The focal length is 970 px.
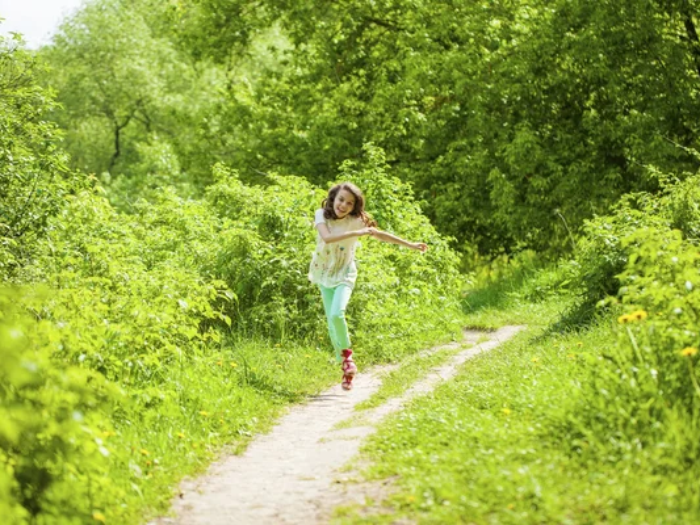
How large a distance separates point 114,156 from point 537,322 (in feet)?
112

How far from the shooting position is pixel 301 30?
1000 inches

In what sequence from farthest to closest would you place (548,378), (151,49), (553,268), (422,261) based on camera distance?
1. (151,49)
2. (553,268)
3. (422,261)
4. (548,378)

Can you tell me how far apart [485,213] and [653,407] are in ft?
50.0

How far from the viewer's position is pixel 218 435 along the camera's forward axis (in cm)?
724

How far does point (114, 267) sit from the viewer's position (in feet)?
29.9

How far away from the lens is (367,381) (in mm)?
9697

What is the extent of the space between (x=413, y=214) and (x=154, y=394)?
8559 millimetres

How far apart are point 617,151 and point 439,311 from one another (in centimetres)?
744

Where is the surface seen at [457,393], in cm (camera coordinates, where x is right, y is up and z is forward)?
(89, -109, 802)

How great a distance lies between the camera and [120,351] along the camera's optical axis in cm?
773

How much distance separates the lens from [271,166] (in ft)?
82.4

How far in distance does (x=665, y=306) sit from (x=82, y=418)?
13.3 ft

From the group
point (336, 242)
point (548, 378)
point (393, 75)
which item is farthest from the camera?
point (393, 75)

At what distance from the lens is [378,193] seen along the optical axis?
49.0ft

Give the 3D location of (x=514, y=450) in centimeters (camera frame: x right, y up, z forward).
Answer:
(98, -112, 575)

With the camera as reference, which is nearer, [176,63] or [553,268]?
[553,268]

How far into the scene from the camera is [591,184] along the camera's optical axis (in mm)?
18886

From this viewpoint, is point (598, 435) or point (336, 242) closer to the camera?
point (598, 435)

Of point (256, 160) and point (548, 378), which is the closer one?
point (548, 378)

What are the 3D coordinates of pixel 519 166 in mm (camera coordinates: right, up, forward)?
(3367, 1919, 19218)

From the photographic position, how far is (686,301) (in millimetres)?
6293

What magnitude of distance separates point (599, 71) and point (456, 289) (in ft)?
19.8
